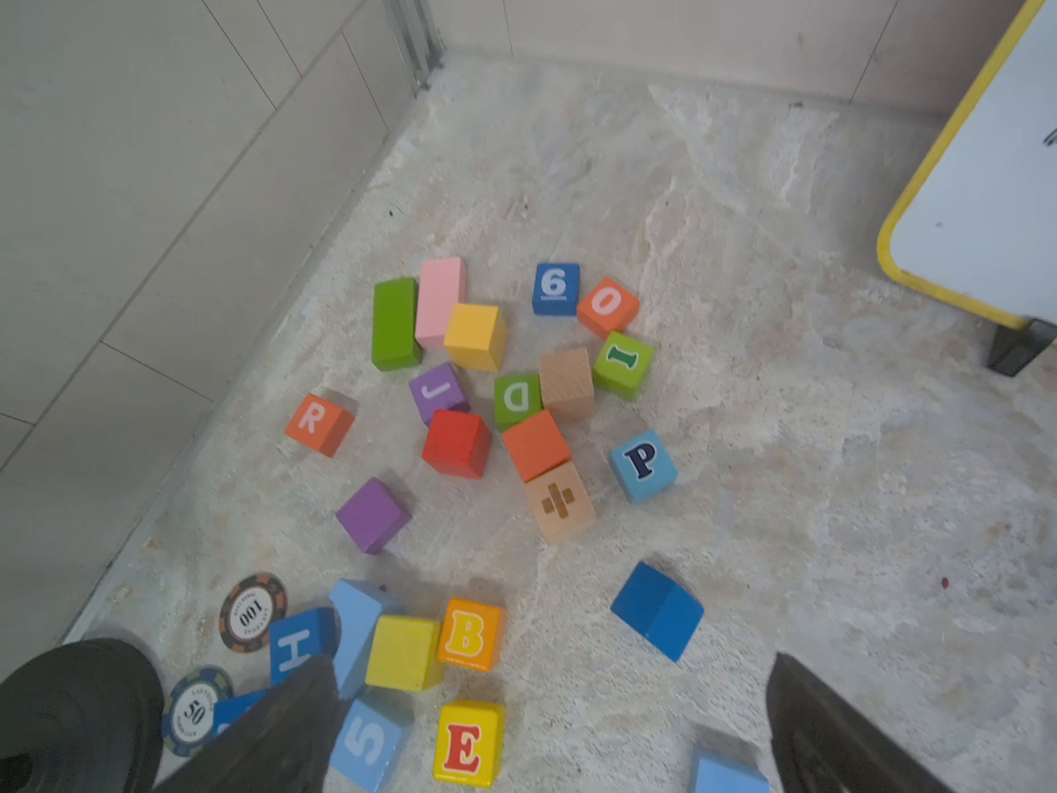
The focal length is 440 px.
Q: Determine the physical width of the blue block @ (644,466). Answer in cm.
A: 3.0 centimeters.
